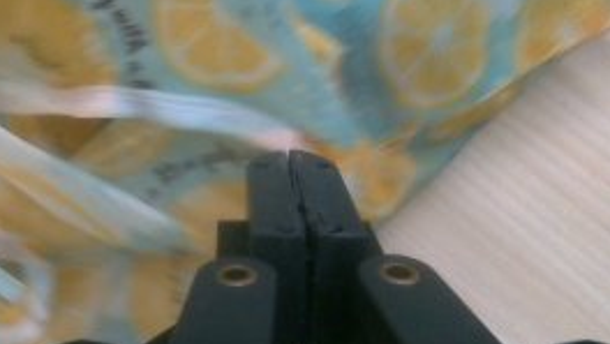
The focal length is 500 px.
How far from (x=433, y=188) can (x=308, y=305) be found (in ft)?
0.488

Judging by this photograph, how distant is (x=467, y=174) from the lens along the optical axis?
225mm

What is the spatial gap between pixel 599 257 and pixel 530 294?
0.037 meters

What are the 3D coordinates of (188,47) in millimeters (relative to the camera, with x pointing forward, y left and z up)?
(144, 34, 37)

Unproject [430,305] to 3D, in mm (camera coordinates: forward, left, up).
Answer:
(65, -15, -17)

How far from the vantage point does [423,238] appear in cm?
20.9

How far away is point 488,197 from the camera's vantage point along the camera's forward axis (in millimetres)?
223

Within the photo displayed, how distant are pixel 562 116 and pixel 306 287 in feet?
0.687

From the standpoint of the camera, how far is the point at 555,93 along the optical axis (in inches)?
9.95

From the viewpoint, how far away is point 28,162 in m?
0.122

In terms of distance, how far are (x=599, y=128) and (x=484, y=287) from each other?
10.2 cm

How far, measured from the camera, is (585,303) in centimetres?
21.2

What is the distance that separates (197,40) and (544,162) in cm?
16.7

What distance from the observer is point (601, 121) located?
25.1 centimetres

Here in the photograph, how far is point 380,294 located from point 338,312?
0.047 feet

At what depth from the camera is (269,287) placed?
0.066m

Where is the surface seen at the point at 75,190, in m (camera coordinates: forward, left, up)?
(0.124, 0.060, -0.005)

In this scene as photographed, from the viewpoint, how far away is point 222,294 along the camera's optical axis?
6.4 cm
